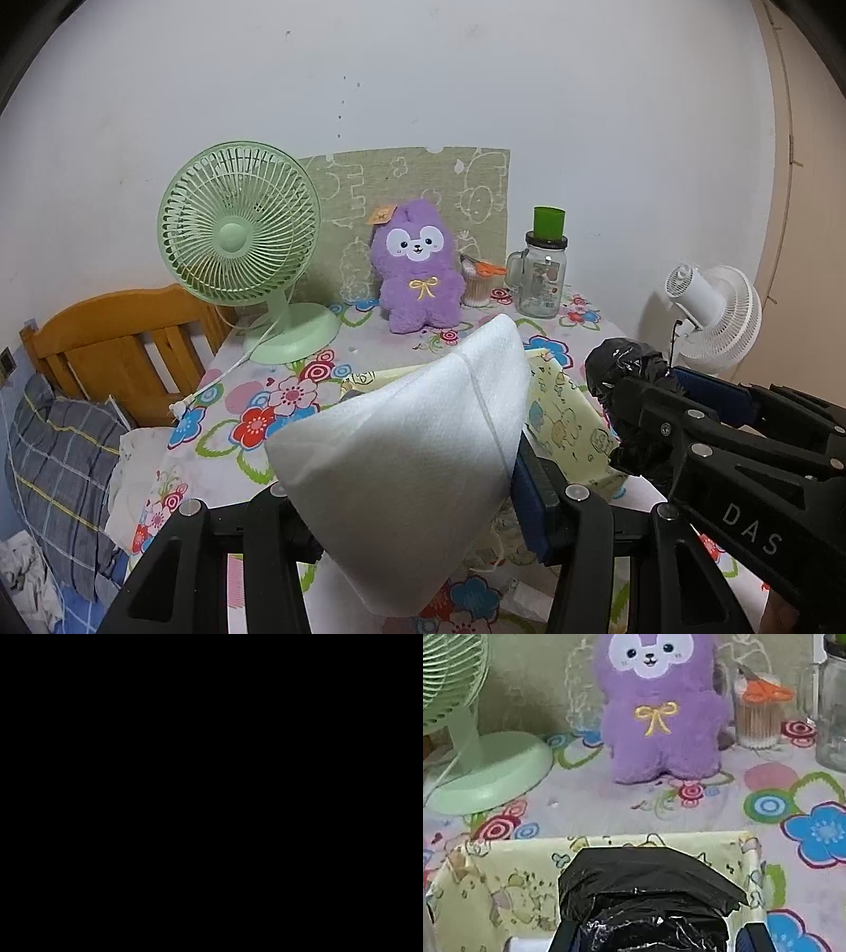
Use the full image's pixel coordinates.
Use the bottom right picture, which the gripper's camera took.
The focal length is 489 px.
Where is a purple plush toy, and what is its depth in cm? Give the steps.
Position in the image: (662, 691)
Edges: (601, 690), (714, 677)
Span in the image = √((714 - 601)² + (690 - 677)²) = 114 px
Physical span ≈ 12.1 cm
Distance = focal length × physical span / span in the image = 489 × 12.1 / 114 = 51.9 cm
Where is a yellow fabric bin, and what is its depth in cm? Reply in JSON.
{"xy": [476, 881], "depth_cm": 30.9}
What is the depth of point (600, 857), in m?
0.129
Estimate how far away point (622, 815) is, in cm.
48.1
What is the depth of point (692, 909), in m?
0.116
